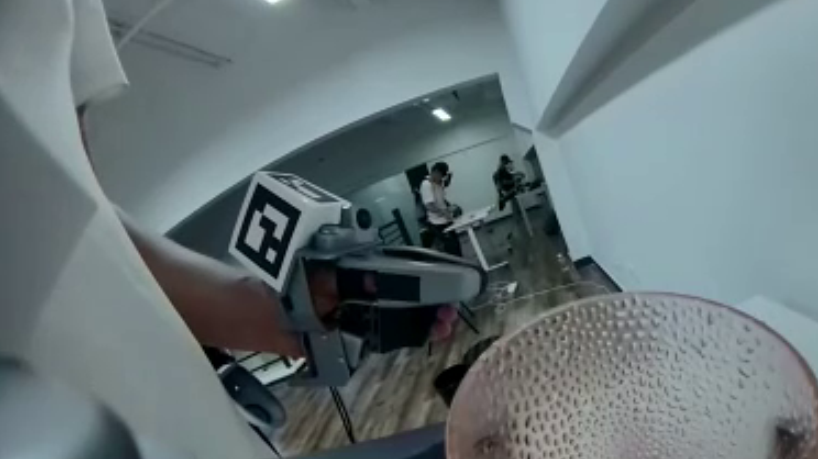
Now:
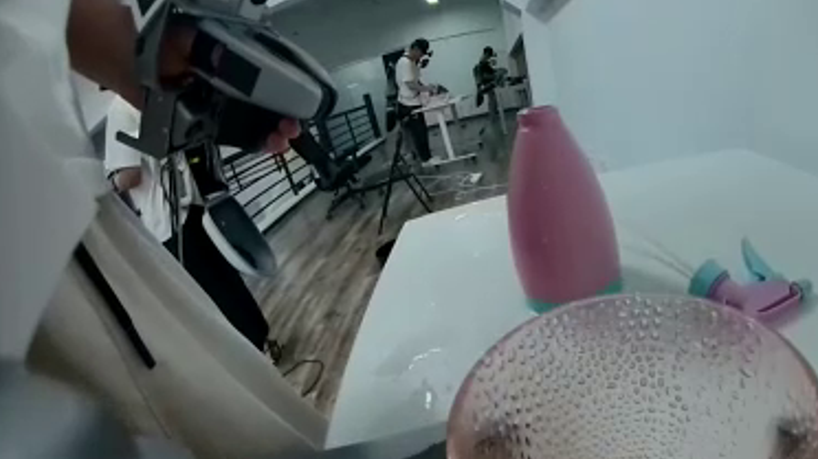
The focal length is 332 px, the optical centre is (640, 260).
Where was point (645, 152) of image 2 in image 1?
[670, 269]
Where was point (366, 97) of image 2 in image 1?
[395, 212]
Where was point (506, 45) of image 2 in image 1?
[520, 151]
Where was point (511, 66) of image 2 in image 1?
[527, 171]
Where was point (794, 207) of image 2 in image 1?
hidden
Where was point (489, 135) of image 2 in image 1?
[516, 238]
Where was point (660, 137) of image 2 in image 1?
[682, 259]
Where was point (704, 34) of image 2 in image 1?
[706, 182]
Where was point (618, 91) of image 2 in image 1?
[636, 212]
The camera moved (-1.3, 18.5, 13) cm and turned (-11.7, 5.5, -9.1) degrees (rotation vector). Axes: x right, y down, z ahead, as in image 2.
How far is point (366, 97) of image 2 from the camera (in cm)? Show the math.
Match in image 1: (395, 212)
Lens distortion: too large to triangulate
Depth ≈ 361.7 cm
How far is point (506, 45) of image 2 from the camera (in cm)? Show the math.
Match in image 1: (520, 151)
Lens distortion: too large to triangulate
Depth ≈ 445.3 cm
